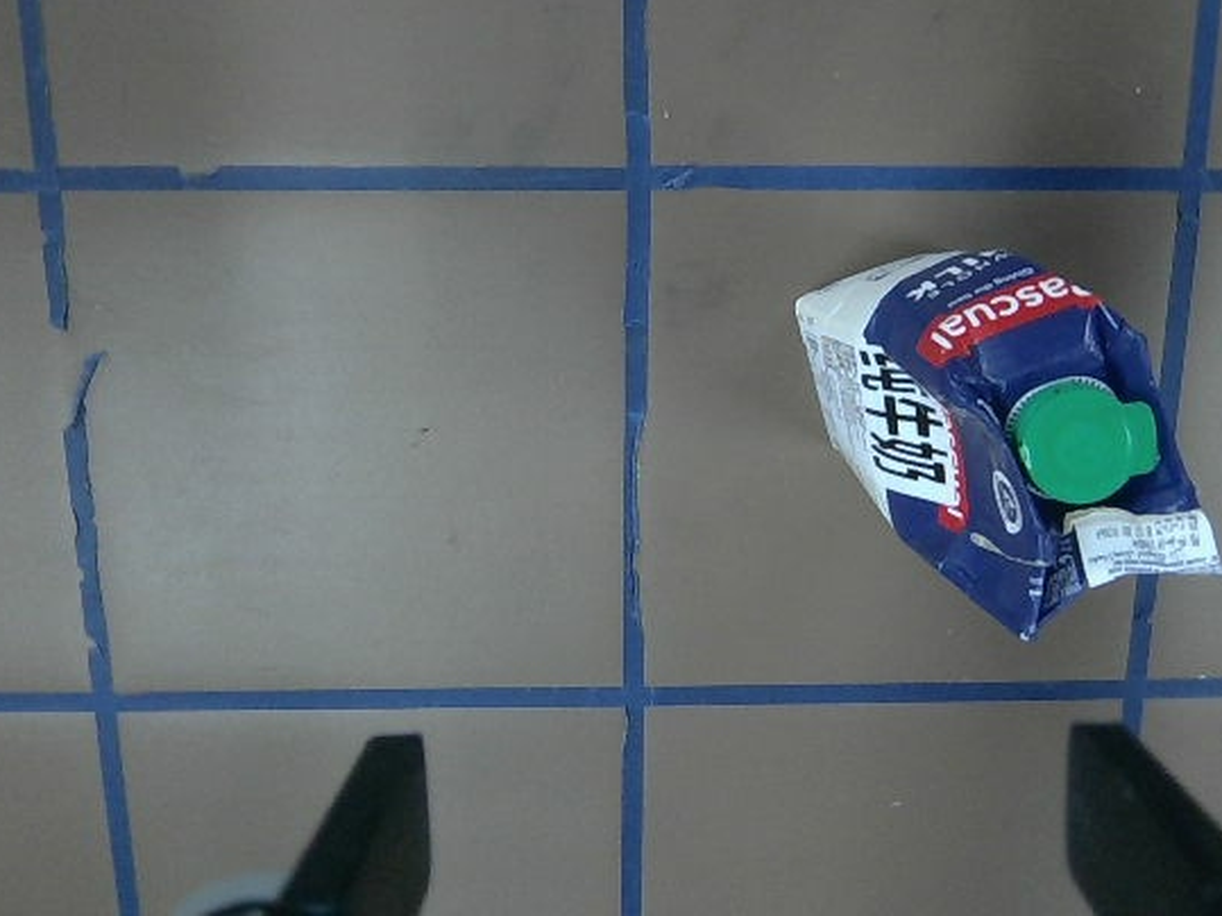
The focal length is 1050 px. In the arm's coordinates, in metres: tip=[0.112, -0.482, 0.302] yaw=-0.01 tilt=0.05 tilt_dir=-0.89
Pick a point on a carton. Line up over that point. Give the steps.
Carton: pixel (987, 429)
Spot straight below the gripper: (670, 401)
Offset right in the image ≈ 0.078 m
Offset up in the image ≈ 0.023 m, after correcting for the viewing angle (in raw pixels, the point is below the landing spot)
Image right, in the arm's axes = (cos(yaw), sin(yaw)) = (cos(-0.01), sin(-0.01)) = (1.000, -0.010)
Image up, in the arm's axes = (-sin(yaw), cos(yaw)) = (0.010, 1.000)
Move = offset right × image right + offset up × image up = 0.078 × (1.000, -0.010) + 0.023 × (0.010, 1.000) = (0.078, 0.022) m
Target = tip + move = (0.112, -0.482) + (0.078, 0.022) = (0.190, -0.460) m
Length of the move = √(0.078² + 0.022²) = 0.081 m
Lined up before moving (within 0.02 m)? 0.081 ≥ 0.02, so no
